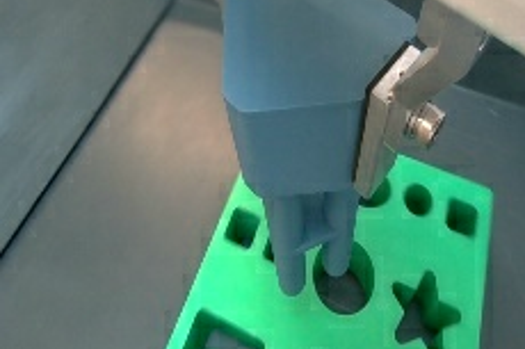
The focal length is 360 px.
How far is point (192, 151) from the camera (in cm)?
42.5
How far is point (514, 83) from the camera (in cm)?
41.7
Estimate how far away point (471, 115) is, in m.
0.429
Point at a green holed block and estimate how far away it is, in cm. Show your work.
Location: (423, 242)
Endpoints: (189, 299), (480, 327)
Apparent span = sqrt((480 - 189)**2 + (327 - 299)**2) = 292 px
Physical span ~ 23.7 cm
Distance from the camera = focal length * physical span / apparent span = 360 * 23.7 / 292 = 29.2 cm
